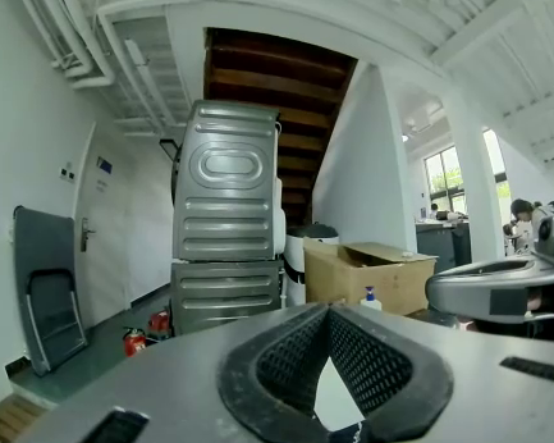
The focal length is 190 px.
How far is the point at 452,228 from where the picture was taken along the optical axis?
47.31 inches

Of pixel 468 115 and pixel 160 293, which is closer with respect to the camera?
pixel 468 115

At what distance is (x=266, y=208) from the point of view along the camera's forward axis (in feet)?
3.120

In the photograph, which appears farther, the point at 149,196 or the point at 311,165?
the point at 149,196

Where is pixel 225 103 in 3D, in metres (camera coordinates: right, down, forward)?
(-0.302, -0.632, 0.961)

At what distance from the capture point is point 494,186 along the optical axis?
952mm

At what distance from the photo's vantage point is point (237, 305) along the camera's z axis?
0.882m

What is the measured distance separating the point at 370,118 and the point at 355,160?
1.287ft

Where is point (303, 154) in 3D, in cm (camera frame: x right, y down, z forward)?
(28.9, -77.1, 211.9)

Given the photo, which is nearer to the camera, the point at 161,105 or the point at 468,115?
the point at 468,115

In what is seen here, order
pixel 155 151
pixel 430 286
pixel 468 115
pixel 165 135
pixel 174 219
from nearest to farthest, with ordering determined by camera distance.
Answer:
pixel 430 286
pixel 174 219
pixel 468 115
pixel 165 135
pixel 155 151

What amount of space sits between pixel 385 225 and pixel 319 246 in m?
0.497

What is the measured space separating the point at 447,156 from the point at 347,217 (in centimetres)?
527.7

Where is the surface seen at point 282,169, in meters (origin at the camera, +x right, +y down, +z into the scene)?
(0.049, -0.606, 2.227)

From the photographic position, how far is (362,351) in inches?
2.79

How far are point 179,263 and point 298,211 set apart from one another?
215.3cm

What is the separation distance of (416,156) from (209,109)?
5.941 metres

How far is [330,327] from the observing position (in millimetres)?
98

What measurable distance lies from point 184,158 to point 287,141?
4.143 ft

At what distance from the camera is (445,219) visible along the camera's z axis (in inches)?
61.71

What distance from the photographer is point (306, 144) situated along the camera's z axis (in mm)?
1936

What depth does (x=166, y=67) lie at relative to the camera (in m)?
1.567

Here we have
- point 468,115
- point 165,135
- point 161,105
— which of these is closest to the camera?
point 468,115
